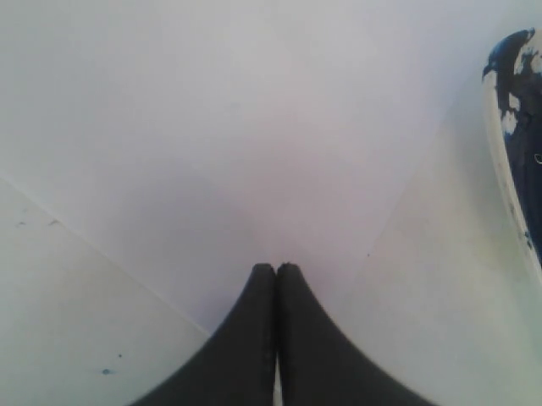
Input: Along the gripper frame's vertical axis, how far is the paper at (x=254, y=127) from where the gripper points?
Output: up 39 millimetres
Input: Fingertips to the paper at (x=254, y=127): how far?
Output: 58 millimetres
